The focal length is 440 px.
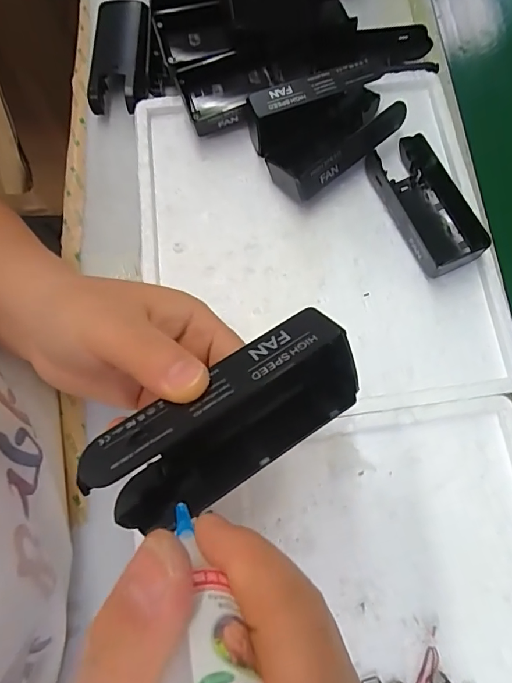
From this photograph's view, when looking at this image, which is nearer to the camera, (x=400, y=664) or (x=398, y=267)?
(x=400, y=664)

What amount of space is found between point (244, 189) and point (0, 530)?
0.867ft

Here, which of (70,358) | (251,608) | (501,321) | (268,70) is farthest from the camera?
(268,70)

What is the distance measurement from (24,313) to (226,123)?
22.4 cm

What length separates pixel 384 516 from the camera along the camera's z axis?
0.276m

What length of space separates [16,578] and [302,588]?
165mm

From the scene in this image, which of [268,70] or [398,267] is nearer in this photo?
[398,267]

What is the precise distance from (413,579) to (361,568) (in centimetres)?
3.2

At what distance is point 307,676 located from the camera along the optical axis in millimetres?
99

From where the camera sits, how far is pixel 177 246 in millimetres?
334

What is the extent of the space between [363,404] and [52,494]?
19.9 cm

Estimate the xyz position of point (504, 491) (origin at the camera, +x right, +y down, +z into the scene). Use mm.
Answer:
(161, 95, 270)

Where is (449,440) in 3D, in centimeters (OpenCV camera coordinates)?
(13.0, 6.5, 28.1)

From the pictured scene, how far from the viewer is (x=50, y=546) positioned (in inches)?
9.81

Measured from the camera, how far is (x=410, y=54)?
38.3cm

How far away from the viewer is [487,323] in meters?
0.304

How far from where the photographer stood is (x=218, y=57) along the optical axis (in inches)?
13.27

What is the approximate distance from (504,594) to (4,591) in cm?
26.7

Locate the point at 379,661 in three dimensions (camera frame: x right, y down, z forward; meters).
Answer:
(0.074, 0.185, 0.253)

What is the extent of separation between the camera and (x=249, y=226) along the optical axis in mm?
334

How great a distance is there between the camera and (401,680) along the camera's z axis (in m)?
0.248

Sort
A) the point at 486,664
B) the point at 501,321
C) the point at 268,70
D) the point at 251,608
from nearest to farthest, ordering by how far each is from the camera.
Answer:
1. the point at 251,608
2. the point at 486,664
3. the point at 501,321
4. the point at 268,70

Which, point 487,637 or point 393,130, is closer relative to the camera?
point 487,637
